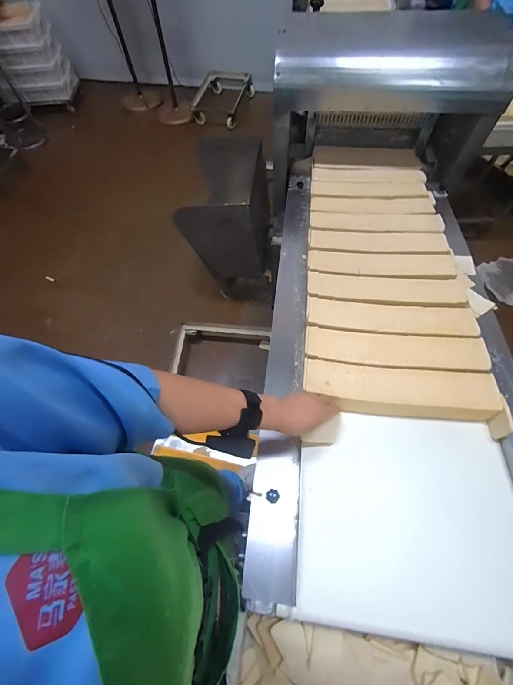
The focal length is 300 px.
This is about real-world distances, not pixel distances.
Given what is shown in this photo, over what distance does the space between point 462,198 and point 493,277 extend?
574 millimetres

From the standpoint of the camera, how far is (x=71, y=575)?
0.549 ft

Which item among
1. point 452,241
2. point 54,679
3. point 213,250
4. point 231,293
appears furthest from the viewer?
point 231,293

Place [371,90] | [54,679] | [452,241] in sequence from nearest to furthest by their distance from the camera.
[54,679] → [371,90] → [452,241]

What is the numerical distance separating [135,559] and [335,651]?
0.569 m

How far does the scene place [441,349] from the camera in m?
0.609

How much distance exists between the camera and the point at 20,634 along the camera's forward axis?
147 mm

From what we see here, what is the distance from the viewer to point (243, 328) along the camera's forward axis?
1632mm

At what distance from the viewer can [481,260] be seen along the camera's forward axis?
1.768 meters

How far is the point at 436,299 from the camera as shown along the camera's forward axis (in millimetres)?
674

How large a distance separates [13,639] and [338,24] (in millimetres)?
1565

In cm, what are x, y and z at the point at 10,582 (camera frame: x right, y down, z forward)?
(-12.4, 12.1, 15.0)

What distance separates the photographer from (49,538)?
0.165 m

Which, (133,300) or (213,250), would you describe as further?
(133,300)

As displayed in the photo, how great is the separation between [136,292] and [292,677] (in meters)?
1.952

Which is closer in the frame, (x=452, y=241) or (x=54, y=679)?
(x=54, y=679)

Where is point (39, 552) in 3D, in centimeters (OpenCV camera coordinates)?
(-11.8, 11.4, 16.1)

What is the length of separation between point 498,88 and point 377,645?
1324 millimetres

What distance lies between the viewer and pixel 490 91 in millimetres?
801

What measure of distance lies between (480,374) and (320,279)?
1.250ft

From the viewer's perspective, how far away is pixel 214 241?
1.423 meters

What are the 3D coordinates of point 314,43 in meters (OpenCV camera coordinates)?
(0.207, -1.055, 1.049)

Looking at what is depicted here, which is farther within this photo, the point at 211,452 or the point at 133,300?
the point at 133,300
